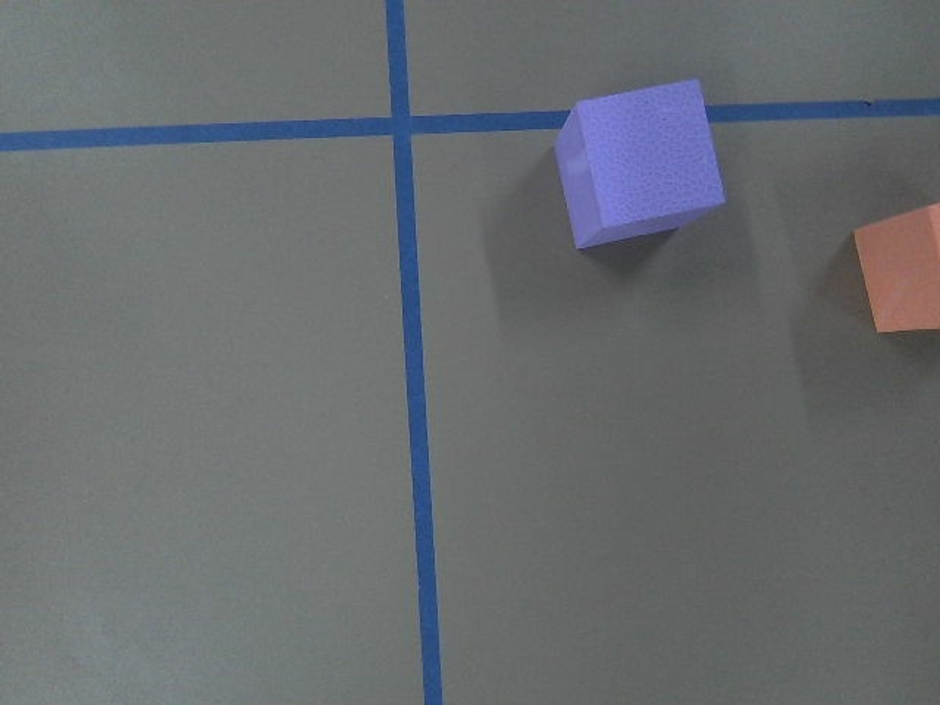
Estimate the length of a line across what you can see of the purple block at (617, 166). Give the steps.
Real span: about 7.9 cm
Edges: (561, 178), (712, 147)
Apparent span = sqrt((712 - 561)^2 + (178 - 147)^2) = 154 px
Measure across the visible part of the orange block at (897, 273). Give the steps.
Real span: about 6.1 cm
Edges: (897, 216), (897, 329)
Apparent span = 329 - 216 = 113 px
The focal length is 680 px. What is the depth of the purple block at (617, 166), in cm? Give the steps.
Depth = focal length * real span / apparent span = 680 * 7.9 / 154 = 34.9 cm
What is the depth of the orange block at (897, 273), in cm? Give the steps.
Depth = focal length * real span / apparent span = 680 * 6.1 / 113 = 36.7 cm
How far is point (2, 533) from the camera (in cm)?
36.1
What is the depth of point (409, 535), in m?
0.372
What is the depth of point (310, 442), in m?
0.370
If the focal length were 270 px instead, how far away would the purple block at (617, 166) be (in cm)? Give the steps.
Depth = focal length * real span / apparent span = 270 * 7.9 / 154 = 13.9 cm
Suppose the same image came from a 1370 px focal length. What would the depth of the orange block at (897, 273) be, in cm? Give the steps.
Depth = focal length * real span / apparent span = 1370 * 6.1 / 113 = 74.0 cm
